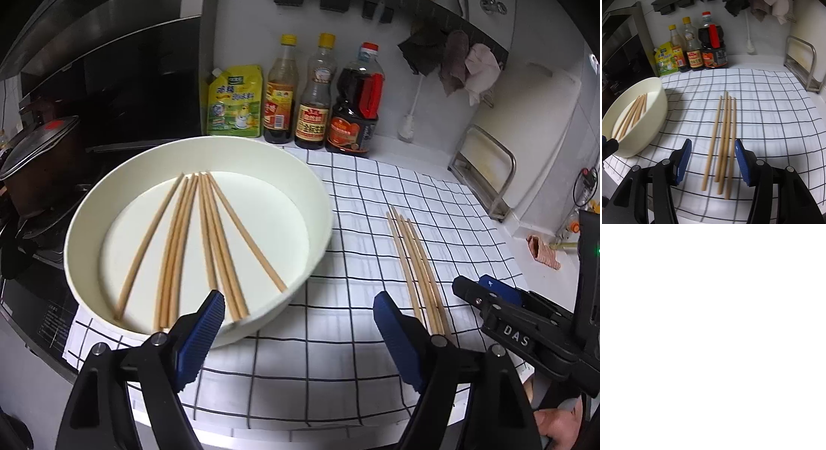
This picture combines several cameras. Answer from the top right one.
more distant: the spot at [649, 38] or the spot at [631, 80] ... the spot at [631, 80]
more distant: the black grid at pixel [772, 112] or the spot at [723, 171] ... the black grid at pixel [772, 112]
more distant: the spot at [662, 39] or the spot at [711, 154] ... the spot at [662, 39]
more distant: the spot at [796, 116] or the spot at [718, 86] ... the spot at [718, 86]
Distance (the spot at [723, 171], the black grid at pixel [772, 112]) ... 17.6 cm
